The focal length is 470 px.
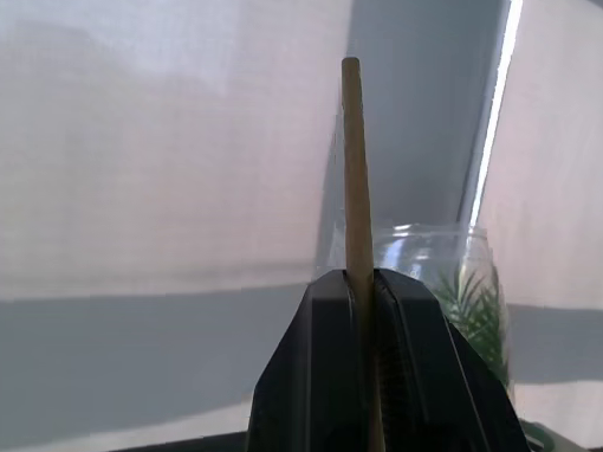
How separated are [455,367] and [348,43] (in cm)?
68.1

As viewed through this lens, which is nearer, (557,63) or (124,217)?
(124,217)

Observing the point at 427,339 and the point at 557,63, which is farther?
the point at 557,63

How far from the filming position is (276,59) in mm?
656

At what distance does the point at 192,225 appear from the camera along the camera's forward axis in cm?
65.8

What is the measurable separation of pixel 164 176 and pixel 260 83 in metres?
0.183

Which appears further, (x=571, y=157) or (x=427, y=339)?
(x=571, y=157)

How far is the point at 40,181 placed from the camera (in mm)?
587

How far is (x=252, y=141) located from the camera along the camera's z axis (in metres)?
0.669

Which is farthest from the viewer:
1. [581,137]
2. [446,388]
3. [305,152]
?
[581,137]

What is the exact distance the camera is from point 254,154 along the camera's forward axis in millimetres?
673

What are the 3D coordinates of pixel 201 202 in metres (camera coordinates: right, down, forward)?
(-0.139, -0.032, 0.658)

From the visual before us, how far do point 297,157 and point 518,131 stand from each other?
16.24 inches

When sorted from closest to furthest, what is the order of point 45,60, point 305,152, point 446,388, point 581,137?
1. point 446,388
2. point 45,60
3. point 305,152
4. point 581,137

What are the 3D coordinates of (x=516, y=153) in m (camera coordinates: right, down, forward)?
(0.382, -0.130, 0.827)

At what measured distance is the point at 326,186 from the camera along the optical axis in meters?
0.720

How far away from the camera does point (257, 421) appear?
6.2 cm

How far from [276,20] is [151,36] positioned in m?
0.163

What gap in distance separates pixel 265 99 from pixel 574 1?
0.567 metres

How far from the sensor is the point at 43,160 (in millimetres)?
585

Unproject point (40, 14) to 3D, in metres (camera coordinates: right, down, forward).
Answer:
(-0.301, -0.244, 0.558)

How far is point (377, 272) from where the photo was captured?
0.094m
